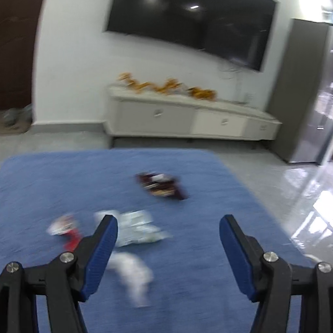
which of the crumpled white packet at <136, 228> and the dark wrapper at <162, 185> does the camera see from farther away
The dark wrapper.
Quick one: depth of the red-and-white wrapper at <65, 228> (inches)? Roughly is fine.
10 inches.
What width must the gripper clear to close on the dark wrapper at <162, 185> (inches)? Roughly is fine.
2 inches.
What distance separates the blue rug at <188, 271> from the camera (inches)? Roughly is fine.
10 inches.
